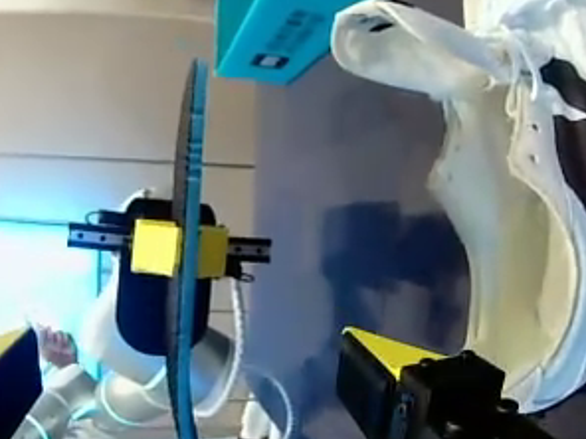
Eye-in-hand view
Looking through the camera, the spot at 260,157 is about 938 millimeters away.
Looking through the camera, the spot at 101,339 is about 383 millimeters away.
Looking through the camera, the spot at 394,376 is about 89 millimeters away.
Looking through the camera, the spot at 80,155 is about 1728 millimeters away.
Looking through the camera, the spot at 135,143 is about 1790 millimeters away.
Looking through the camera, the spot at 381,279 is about 464 millimeters away.
